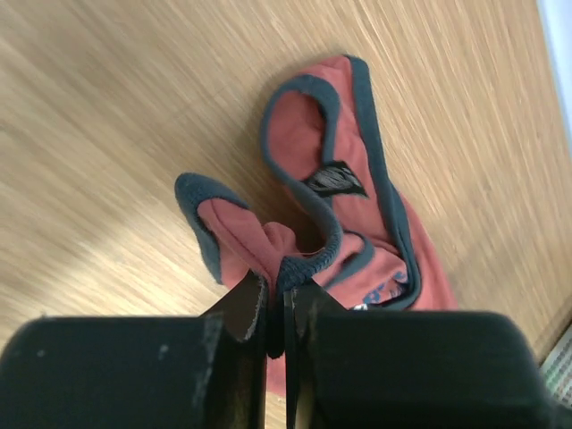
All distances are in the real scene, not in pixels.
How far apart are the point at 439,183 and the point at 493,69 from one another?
0.14 meters

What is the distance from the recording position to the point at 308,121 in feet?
0.89

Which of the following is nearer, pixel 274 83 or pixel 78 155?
pixel 78 155

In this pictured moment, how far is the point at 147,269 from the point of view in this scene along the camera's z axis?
25.0 centimetres

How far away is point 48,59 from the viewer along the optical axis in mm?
193

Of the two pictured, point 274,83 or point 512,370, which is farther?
point 274,83

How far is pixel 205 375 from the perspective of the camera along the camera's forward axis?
3.4cm

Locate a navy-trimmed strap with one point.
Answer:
[308,264]

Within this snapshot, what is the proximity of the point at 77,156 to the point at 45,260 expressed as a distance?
0.224 ft

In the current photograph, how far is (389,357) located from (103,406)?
25mm

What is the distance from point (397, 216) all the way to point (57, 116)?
0.28 meters

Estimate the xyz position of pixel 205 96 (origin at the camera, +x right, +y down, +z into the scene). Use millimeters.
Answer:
(-56, -82, 239)

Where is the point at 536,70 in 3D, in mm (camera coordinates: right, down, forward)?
(300, -176, 416)

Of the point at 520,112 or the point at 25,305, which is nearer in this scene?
the point at 25,305

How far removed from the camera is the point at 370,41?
292 mm

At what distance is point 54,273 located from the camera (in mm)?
222

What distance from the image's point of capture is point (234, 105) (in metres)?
0.25

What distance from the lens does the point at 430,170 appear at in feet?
1.21
